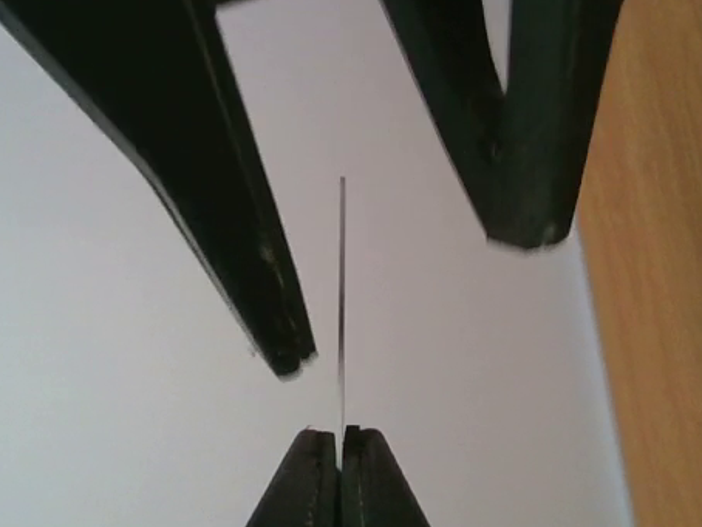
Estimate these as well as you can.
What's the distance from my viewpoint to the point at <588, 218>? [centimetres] 57.7 centimetres.
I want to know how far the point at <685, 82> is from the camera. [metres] 0.432 metres.
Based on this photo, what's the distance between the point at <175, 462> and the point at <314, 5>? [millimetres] 483 millimetres.
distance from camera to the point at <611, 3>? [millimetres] 71 millimetres.
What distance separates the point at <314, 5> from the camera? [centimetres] 64.8 centimetres.
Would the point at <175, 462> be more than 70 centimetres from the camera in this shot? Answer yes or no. No.
